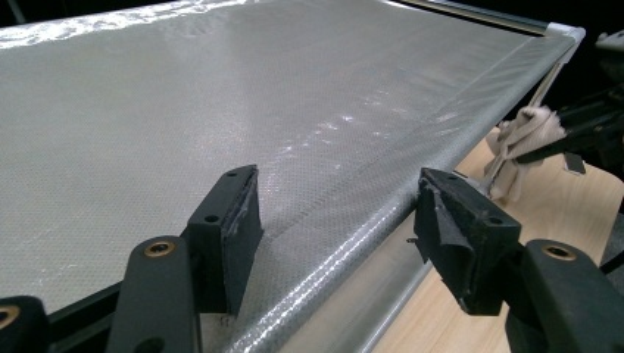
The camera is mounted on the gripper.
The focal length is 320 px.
Measured from the camera, the point at <562, 116> is 32.7 centimetres away.
Looking through the camera, the point at <443, 306> is about 27.2 centimetres away.
Between the point at <471, 318> and the point at <562, 116>, the distance is 22.9 centimetres.
Seen from the camera, the point at <564, 111> lies at a depth of 33.5 centimetres.
The point at <481, 258> sits 7.1 centimetres from the camera.
Going straight from the point at <399, 331> to the point at <481, 258> covers 21.5 centimetres.
Measured from the camera, the point at <471, 318> is 26.5 centimetres away.
From the camera's viewpoint, the closer of the point at <593, 189> and the point at <399, 331> is the point at <399, 331>.
